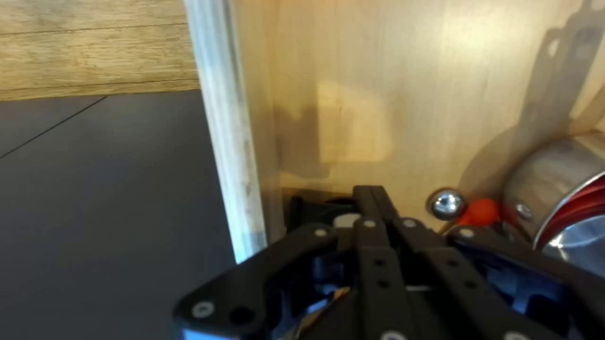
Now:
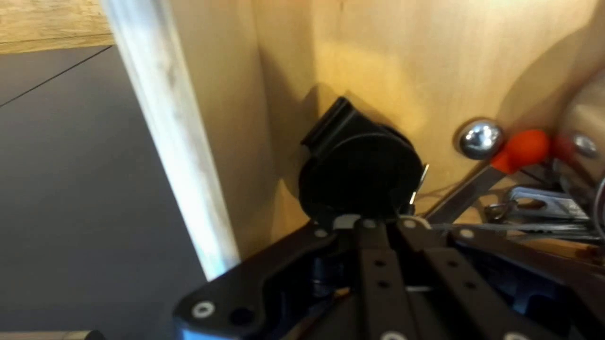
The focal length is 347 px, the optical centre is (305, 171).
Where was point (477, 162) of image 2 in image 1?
[445, 222]
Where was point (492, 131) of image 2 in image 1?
[456, 198]
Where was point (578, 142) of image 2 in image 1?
[519, 208]
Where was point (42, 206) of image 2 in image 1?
[55, 258]
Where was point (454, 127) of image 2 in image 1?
[426, 195]
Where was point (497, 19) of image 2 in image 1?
[453, 119]
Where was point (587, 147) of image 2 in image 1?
[525, 212]
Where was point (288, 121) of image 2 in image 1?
[296, 190]
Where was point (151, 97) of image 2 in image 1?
[229, 202]
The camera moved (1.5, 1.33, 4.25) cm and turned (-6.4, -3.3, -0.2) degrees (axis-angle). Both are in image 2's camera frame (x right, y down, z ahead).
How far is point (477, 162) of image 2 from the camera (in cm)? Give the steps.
Same point in image 1: (445, 222)
Lens distortion: small
Without the rotation = (445, 222) rotated by (6.4, 3.3, 0.2) degrees = (467, 184)
Shift in y = 184 - 162 = 22 px
Pixels from centre = 184 - 171 = 13 px
Depth = (focal length * move down - pixels from centre * move ahead) / shift = (347 * 1.33 - 13 * 4.25) / 22 = (461.51 - 55.25) / 22 = 406.26 / 22 = 18.5 cm
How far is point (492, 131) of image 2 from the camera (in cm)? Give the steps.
Same point in image 1: (456, 198)
Lens distortion: small
Without the rotation = (456, 198) rotated by (6.4, 3.3, 0.2) degrees = (480, 160)
Shift in y = 160 - 131 = 29 px
Pixels from centre = 160 - 171 = -11 px
Depth = (focal length * move down - pixels from centre * move ahead) / shift = (347 * 1.33 - (-11) * 4.25) / 29 = (461.51 - (-46.75)) / 29 = 508.26 / 29 = 17.5 cm
